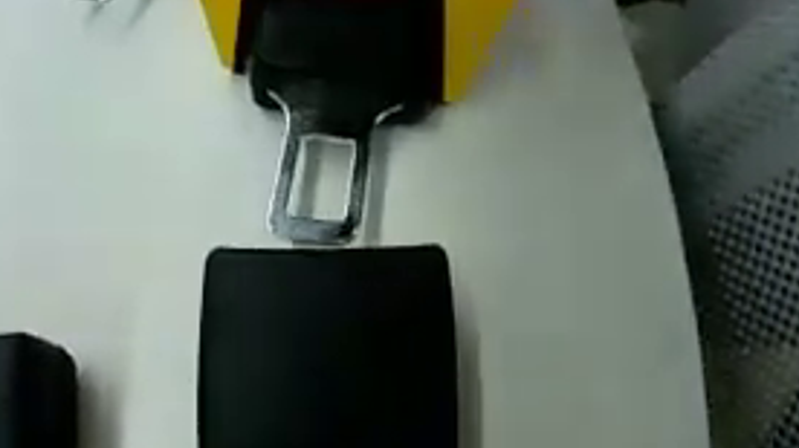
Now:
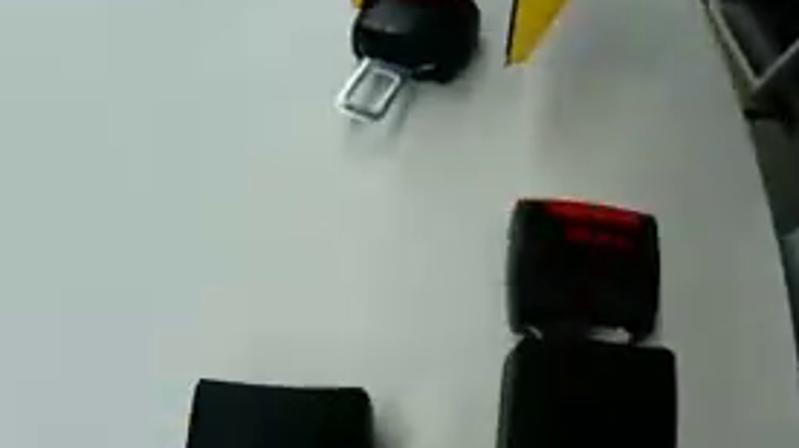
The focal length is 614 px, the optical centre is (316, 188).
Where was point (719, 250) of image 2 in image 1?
[560, 116]
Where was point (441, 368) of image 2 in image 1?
[173, 293]
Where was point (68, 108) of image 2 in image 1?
out of view
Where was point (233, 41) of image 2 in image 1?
out of view
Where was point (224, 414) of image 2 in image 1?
out of view
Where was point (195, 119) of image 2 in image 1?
out of view
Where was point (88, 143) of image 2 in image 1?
out of view
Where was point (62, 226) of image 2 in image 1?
out of view
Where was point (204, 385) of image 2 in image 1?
out of view
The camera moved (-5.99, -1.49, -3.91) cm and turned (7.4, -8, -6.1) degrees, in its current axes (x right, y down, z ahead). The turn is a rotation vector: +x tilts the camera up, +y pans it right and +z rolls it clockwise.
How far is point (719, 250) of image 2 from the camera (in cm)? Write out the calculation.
Same point in image 1: (560, 116)
Lens distortion: too large to triangulate
Estimated depth ~ 20.5 cm
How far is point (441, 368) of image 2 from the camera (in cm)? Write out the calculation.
Same point in image 1: (173, 293)
Lens distortion: too large to triangulate
Estimated depth ~ 19.2 cm
